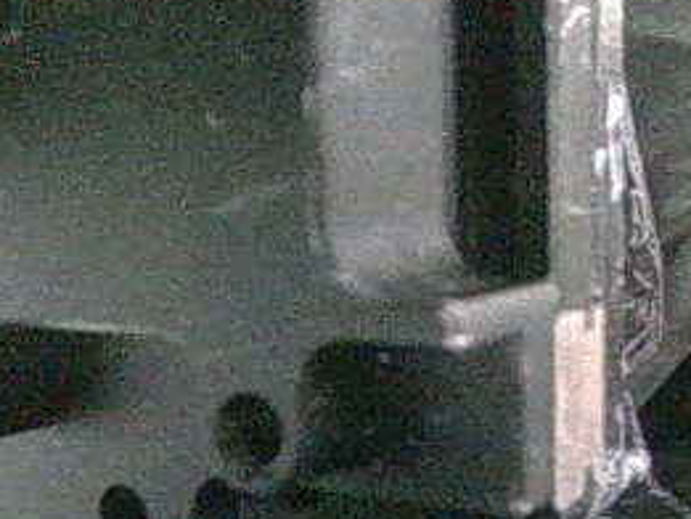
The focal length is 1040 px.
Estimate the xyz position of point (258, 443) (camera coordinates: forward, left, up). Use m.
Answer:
(0.083, 0.007, -0.015)

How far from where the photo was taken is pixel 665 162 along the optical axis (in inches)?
5.71

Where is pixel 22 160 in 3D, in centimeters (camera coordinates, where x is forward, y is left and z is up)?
(8.3, 2.4, 0.7)

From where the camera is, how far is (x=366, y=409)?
0.258 ft

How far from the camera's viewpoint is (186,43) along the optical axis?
72 mm

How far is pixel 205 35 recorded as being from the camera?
0.071m

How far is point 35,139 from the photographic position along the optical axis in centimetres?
8.2

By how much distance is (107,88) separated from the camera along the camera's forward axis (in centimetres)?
7.7

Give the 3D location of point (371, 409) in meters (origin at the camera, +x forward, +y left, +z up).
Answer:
(0.079, -0.002, -0.011)

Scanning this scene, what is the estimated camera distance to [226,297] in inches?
3.03

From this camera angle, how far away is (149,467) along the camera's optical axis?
87 millimetres

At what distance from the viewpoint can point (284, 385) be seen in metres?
0.076
